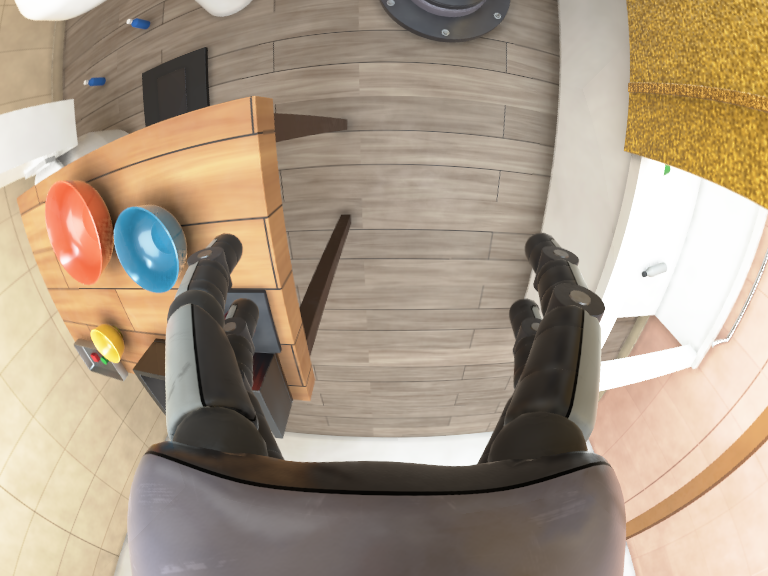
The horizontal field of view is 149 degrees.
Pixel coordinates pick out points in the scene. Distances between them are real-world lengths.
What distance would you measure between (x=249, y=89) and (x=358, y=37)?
0.443 meters

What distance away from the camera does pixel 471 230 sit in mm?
1150

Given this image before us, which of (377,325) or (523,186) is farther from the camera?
(377,325)

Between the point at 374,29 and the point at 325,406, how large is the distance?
199.4cm

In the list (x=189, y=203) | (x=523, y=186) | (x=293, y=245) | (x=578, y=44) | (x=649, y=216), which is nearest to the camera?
(x=189, y=203)

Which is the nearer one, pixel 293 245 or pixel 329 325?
pixel 293 245

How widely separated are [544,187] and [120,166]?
1.299 metres

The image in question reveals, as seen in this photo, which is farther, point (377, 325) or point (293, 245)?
point (377, 325)

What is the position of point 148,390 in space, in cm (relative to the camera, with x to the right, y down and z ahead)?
(-38.5, 16.8, 35.2)

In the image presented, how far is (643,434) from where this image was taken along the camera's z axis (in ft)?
3.883

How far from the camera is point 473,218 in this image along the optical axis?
1.123m

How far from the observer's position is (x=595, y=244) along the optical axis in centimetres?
69.0

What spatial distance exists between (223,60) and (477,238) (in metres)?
1.269

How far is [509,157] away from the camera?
38.74 inches

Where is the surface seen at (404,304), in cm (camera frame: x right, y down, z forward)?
(9.4, 7.6, 134.5)

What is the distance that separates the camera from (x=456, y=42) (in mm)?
761

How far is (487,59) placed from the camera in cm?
78.7

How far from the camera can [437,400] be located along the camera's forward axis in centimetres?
173.1

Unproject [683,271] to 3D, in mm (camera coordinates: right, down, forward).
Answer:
(1634, -90, 1004)

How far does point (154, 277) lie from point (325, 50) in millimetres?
962

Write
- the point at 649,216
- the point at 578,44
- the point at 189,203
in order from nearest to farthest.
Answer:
the point at 189,203, the point at 649,216, the point at 578,44

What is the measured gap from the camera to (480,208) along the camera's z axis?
1.099m

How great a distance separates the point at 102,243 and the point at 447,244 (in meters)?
1.131
